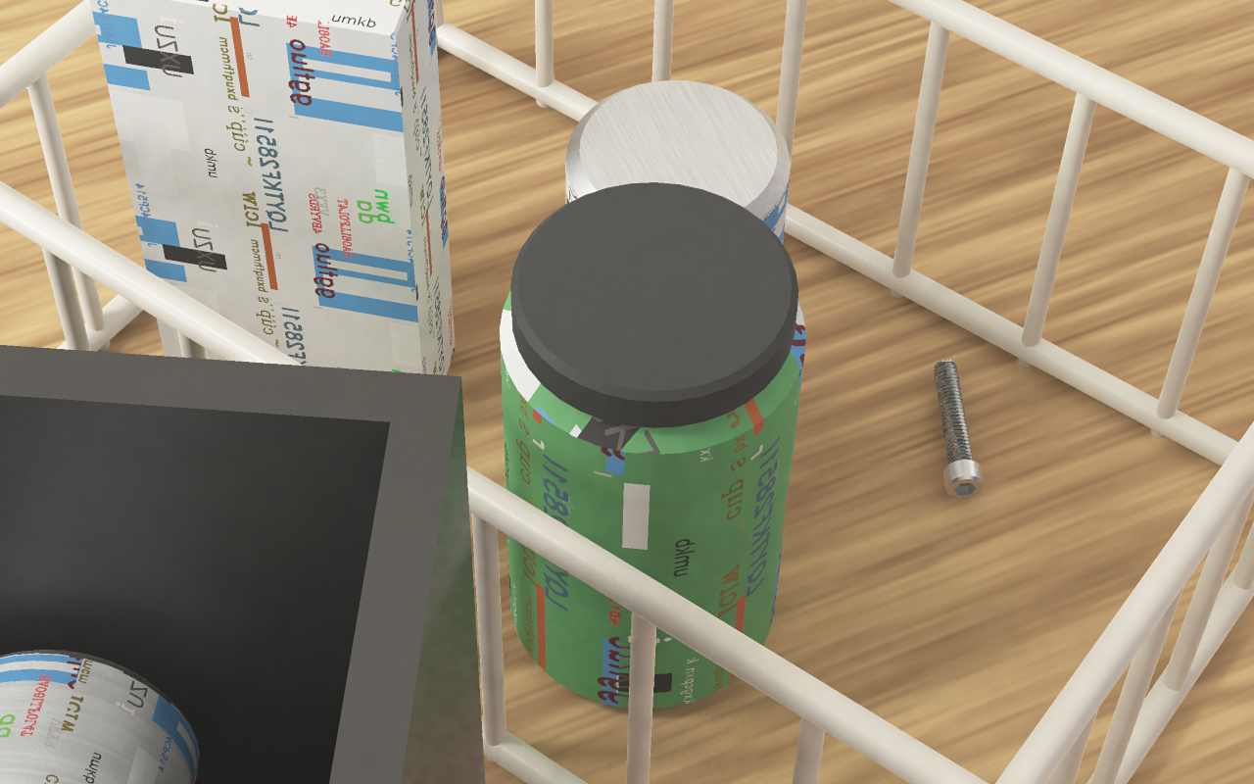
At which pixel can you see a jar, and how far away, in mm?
[651, 422], 625 mm

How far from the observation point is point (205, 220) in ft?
2.419

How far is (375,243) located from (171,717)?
7.19 inches

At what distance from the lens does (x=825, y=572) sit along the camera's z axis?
77.0 cm

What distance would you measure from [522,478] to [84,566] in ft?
0.449

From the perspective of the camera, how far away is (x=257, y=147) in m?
0.707

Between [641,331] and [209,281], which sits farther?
[209,281]

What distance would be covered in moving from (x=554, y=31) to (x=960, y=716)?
322 millimetres

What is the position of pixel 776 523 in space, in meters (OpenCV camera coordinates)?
(0.043, 0.038, 0.694)

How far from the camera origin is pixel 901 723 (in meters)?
0.736

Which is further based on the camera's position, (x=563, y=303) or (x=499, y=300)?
(x=499, y=300)

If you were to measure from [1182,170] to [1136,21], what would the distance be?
78 millimetres

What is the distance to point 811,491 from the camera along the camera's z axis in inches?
31.06

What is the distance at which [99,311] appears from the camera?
80.6 cm

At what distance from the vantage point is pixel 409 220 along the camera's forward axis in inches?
28.26

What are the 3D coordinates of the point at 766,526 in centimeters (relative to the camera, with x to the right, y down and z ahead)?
(3.9, 3.8, 68.6)

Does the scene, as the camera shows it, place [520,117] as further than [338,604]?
Yes

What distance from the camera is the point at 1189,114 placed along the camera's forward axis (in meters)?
0.707
